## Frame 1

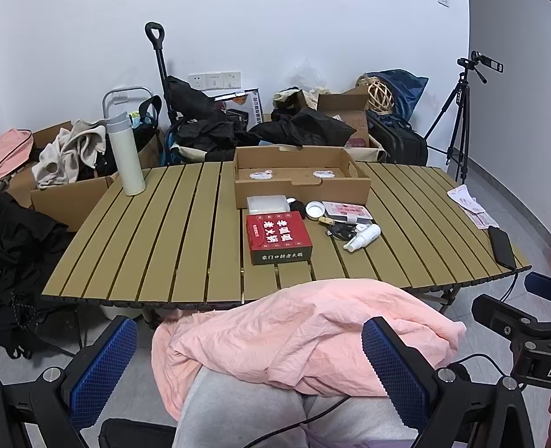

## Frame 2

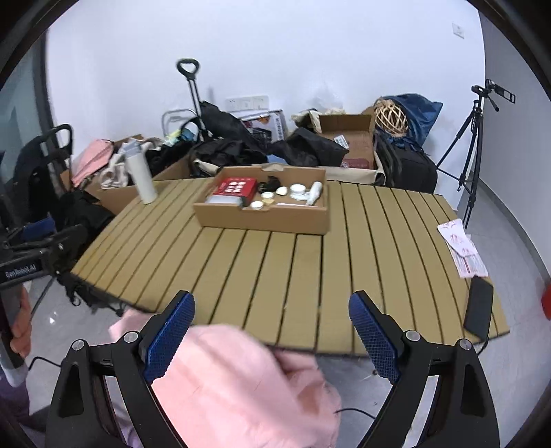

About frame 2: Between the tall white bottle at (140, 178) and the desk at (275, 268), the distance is 0.543m.
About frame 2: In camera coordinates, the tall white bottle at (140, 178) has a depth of 0.589m.
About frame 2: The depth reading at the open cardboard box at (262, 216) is 0.458m.
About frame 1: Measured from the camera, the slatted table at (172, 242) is 0.493m away.
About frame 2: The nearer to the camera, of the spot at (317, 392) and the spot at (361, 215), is the spot at (317, 392).
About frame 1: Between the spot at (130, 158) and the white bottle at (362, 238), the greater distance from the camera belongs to the spot at (130, 158).
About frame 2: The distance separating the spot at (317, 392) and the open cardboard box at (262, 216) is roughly 0.357m.
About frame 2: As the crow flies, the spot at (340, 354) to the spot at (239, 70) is 1.270m.
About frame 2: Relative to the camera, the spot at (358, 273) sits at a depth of 0.378m.
